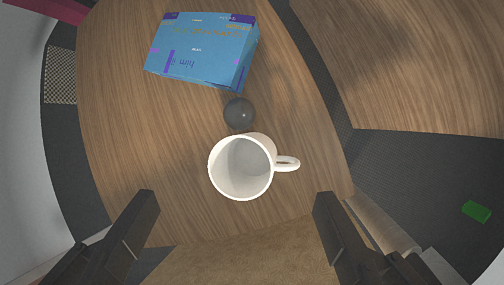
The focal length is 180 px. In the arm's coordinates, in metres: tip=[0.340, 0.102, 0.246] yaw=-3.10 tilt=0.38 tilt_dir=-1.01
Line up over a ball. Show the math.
Ball: pixel (239, 113)
Spot straight below the gripper: (268, 152)
Offset right in the picture ≈ -0.040 m
Offset up in the picture ≈ 0.066 m
Picture right, in the arm's axes = (cos(yaw), sin(yaw)) = (cos(-3.10), sin(-3.10)) = (-0.999, -0.042)
Picture up, in the arm's axes = (-sin(yaw), cos(yaw)) = (0.042, -0.999)
Move = offset right × picture right + offset up × picture up = -0.040 × (-0.999, -0.042) + 0.066 × (0.042, -0.999) = (0.043, -0.064) m
New position = tip + move = (0.340, 0.102) + (0.043, -0.064) = (0.383, 0.038) m
Distance to move = √(0.043² + (-0.064)²) = 0.077 m
Already lined up (within 0.02 m)? 0.077 ≥ 0.02, so no
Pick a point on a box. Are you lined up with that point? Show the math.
Box: pixel (204, 48)
Spot straight below the gripper: (268, 152)
Offset right in the picture ≈ -0.096 m
Offset up in the picture ≈ 0.176 m
Picture right, in the arm's axes = (cos(yaw), sin(yaw)) = (cos(-3.10), sin(-3.10)) = (-0.999, -0.042)
Picture up, in the arm's axes = (-sin(yaw), cos(yaw)) = (0.042, -0.999)
Move = offset right × picture right + offset up × picture up = -0.096 × (-0.999, -0.042) + 0.176 × (0.042, -0.999) = (0.103, -0.172) m
New position = tip + move = (0.340, 0.102) + (0.103, -0.172) = (0.443, -0.070) m
Distance to move = √(0.103² + (-0.172)²) = 0.200 m
Lined up (within 0.02 m)? 0.200 ≥ 0.02, so no
